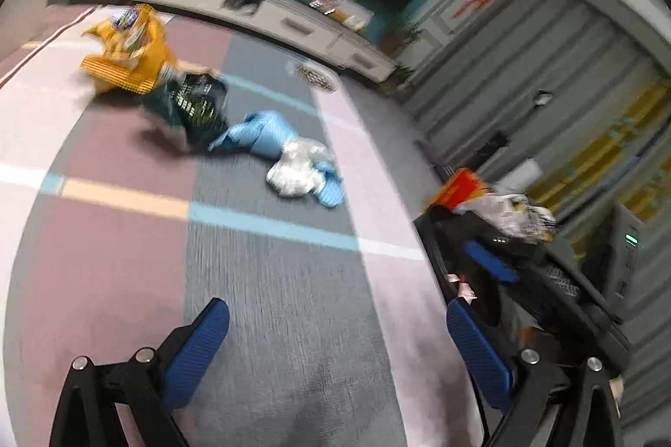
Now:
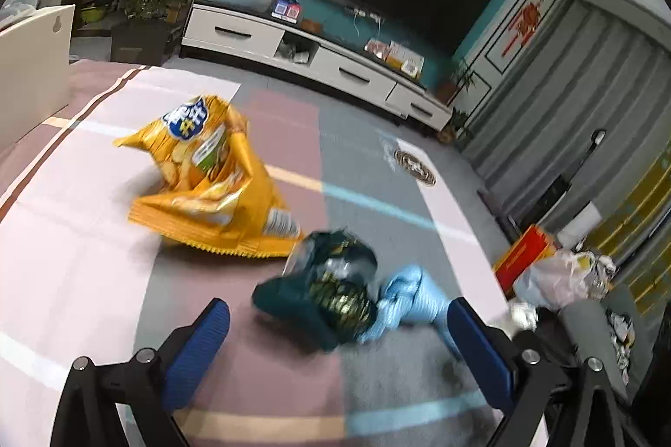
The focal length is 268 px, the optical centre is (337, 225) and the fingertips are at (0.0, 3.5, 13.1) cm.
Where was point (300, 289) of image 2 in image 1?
[165, 93]
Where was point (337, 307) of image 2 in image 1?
[187, 107]
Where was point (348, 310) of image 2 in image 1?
[195, 111]
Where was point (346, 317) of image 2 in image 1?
[194, 114]
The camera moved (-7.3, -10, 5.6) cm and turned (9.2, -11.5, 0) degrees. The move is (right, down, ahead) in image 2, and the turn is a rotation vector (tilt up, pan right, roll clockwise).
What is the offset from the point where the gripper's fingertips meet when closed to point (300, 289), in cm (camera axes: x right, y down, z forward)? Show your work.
In image 1: (165, 93)
Lens distortion: too large to triangulate
Depth by eye ≈ 12.0 cm
Right of the camera = (x − centre x) × depth ÷ focal length = (300 − 337) × 12.0 ÷ 268 = -1.7 cm
Down from the camera = (y − centre y) × depth ÷ focal length = (289 − 225) × 12.0 ÷ 268 = 2.9 cm
From the fingertips = (right, down, depth) − fingertips = (-1.7, 2.9, 12.0) − (0.0, 3.5, 13.1) = (-1.7, -0.6, -1.1) cm
Between the fingers? yes
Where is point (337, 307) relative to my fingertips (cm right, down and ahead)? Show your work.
In image 1: (187, 107)
Lens distortion: too large to triangulate
Depth by eye ≈ 13.2 cm
Right of the camera ≈ 0.0 cm
Down from the camera ≈ 4.2 cm
From the fingertips = (right, down, depth) − fingertips = (0.0, 4.2, 13.2) − (0.0, 3.5, 13.1) = (0.0, 0.7, 0.1) cm
Between the fingers? yes
